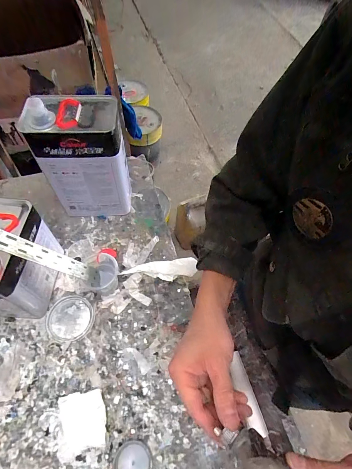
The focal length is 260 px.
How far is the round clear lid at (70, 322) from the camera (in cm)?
54.5
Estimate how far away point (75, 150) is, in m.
0.538
